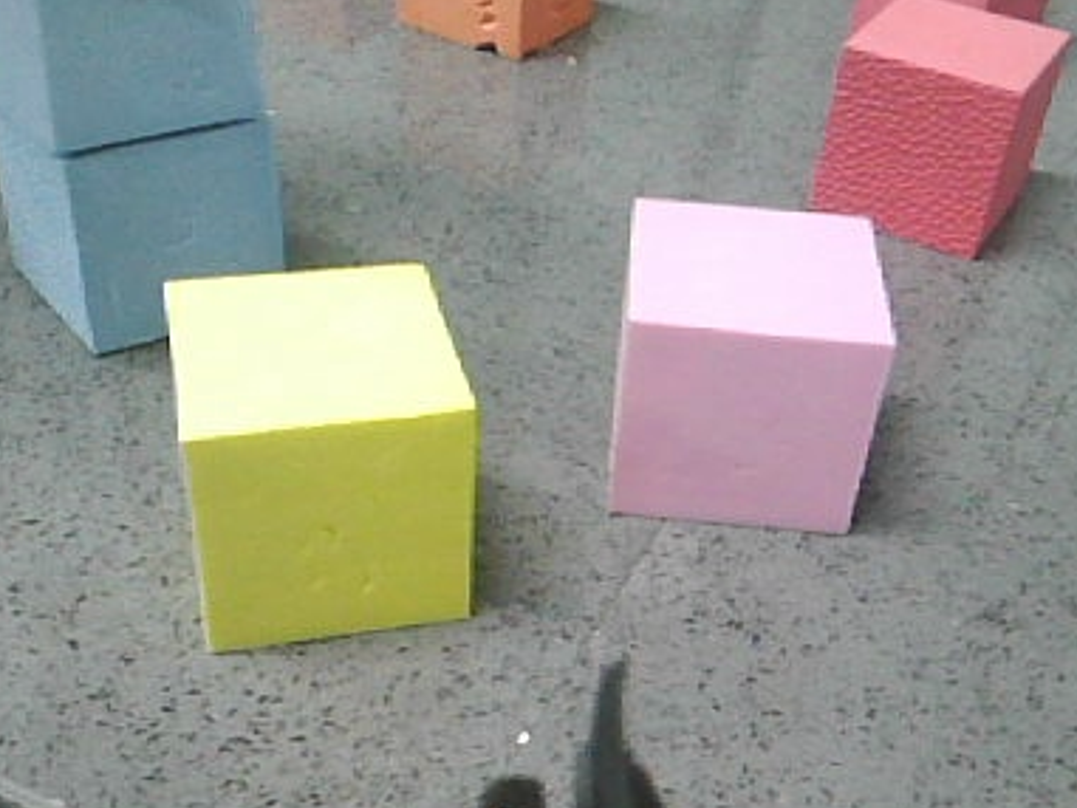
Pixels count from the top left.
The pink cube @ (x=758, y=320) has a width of 6.3 centimetres.
